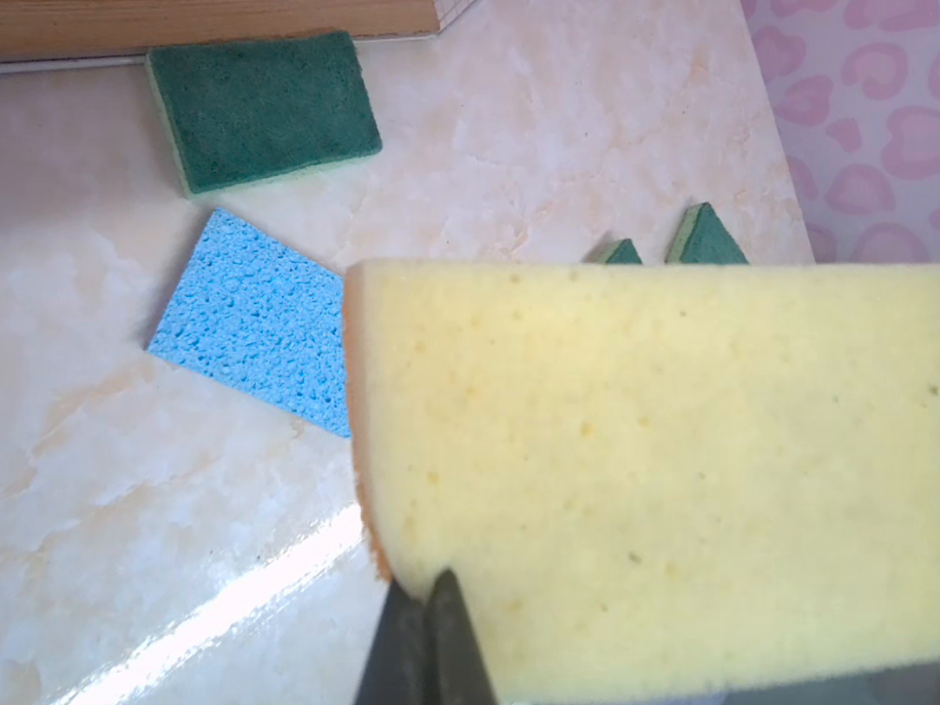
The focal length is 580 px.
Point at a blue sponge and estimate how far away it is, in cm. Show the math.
Location: (253, 315)
Endpoints: (247, 393), (309, 259)
Apparent span = sqrt((309 - 247)^2 + (393 - 259)^2) = 148 px
Real span ≈ 7.3 cm
Depth = focal length * real span / apparent span = 580 * 7.3 / 148 = 28.6 cm
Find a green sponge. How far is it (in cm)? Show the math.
Location: (265, 108)
Endpoints: (166, 124), (362, 79)
Apparent span = sqrt((362 - 166)^2 + (124 - 79)^2) = 201 px
Real span ≈ 11.3 cm
Depth = focal length * real span / apparent span = 580 * 11.3 / 201 = 32.6 cm
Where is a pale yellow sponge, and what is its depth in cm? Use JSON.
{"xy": [664, 449], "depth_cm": 10.0}
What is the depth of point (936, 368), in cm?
11.2
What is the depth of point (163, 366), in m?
0.287
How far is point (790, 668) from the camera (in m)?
0.105
